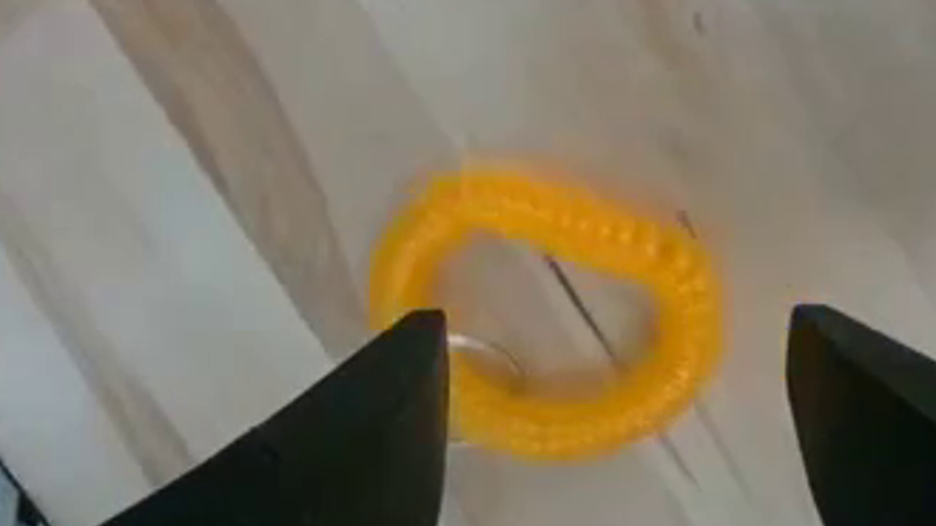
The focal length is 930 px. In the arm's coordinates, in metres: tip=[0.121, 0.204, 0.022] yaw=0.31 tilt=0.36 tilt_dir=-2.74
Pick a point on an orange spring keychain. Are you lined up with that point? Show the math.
Orange spring keychain: at (490, 200)
Spot straight below the gripper: (696, 247)
Error right in the picture ≈ -0.032 m
Error up in the picture ≈ 0.003 m
Picture right, in the arm's axes = (cos(yaw), sin(yaw)) = (cos(0.31), sin(0.31)) = (0.952, 0.305)
Picture up, in the arm's axes = (-sin(yaw), cos(yaw)) = (-0.305, 0.952)
Move = error right × picture right + error up × picture up = -0.032 × (0.952, 0.305) + 0.003 × (-0.305, 0.952) = (-0.031, -0.007) m
Goal = tip + move = (0.121, 0.204) + (-0.031, -0.007) = (0.090, 0.197) m
Length of the move = √((-0.031)² + (-0.007)²) = 0.032 m
Lined up (within 0.02 m)? 0.032 ≥ 0.02, so no
